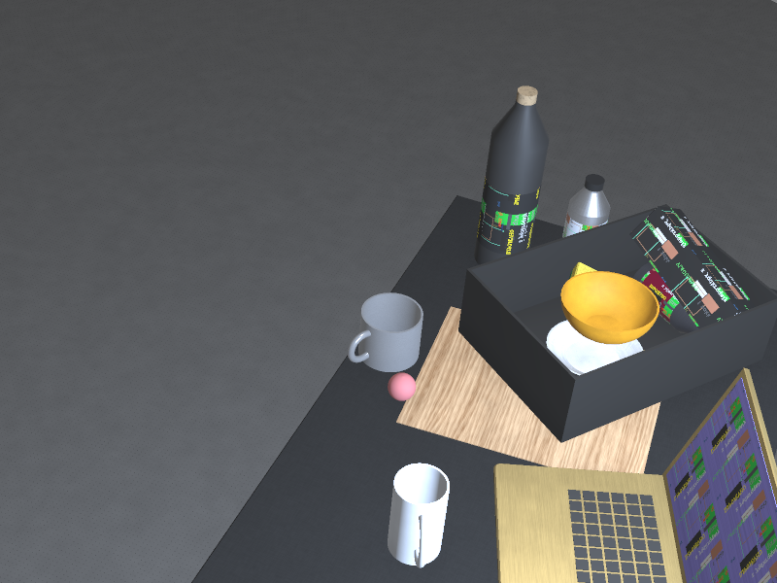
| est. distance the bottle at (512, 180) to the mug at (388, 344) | 0.3 meters |
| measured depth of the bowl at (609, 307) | 1.8 meters |
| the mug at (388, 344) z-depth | 1.8 meters |
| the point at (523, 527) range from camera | 1.6 meters |
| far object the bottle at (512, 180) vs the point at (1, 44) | the point at (1, 44) |
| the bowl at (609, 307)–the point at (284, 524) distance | 0.6 meters |
